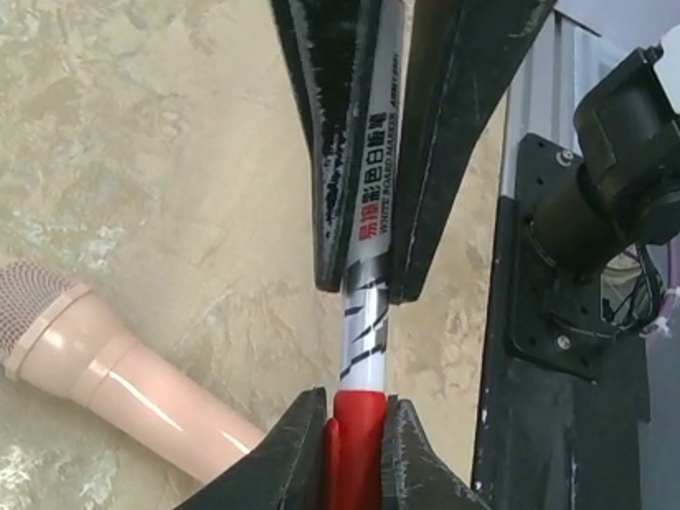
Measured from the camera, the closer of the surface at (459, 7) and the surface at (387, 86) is the surface at (459, 7).
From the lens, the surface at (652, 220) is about 34.6 cm away.
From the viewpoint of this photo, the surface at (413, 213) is 12.6 cm away.
